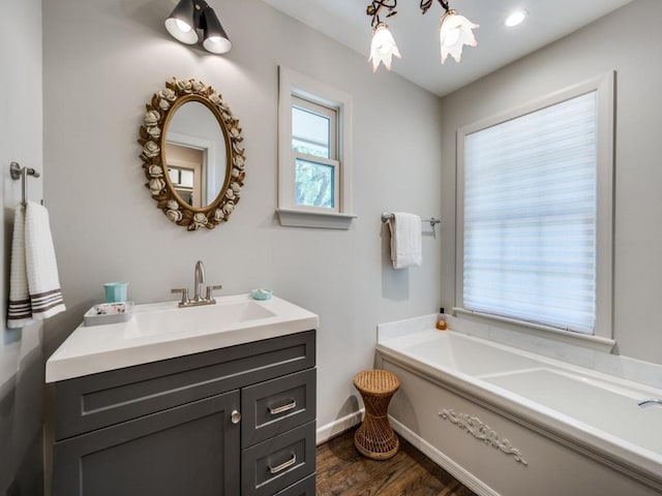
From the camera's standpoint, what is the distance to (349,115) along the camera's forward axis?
1938 mm

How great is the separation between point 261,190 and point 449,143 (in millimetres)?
1909

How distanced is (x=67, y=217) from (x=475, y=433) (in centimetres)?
223

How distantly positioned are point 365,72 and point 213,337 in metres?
2.09

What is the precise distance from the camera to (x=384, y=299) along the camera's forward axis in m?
2.16

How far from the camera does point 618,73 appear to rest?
162cm

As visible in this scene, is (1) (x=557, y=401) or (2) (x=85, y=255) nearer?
(2) (x=85, y=255)

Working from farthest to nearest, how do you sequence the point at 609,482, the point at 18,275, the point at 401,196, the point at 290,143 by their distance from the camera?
the point at 401,196
the point at 290,143
the point at 609,482
the point at 18,275

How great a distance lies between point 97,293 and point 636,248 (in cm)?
281

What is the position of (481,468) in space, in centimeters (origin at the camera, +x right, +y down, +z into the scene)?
(80, 118, 145)

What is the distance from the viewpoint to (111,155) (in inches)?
47.3

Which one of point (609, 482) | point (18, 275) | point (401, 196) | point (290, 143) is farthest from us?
point (401, 196)

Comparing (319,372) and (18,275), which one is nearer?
(18,275)

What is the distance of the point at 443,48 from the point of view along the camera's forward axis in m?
1.25

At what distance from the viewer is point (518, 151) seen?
2.07 meters

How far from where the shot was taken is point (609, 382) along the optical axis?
1586mm

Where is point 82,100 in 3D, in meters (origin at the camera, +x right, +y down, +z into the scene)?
(-1.05, -0.62, 1.15)

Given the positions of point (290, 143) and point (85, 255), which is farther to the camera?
point (290, 143)

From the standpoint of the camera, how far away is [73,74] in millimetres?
1133

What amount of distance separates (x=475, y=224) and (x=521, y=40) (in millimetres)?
1321

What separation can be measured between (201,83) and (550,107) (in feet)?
7.43

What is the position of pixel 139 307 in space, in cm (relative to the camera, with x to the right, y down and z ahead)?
(-86, 27, 122)

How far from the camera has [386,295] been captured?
217cm
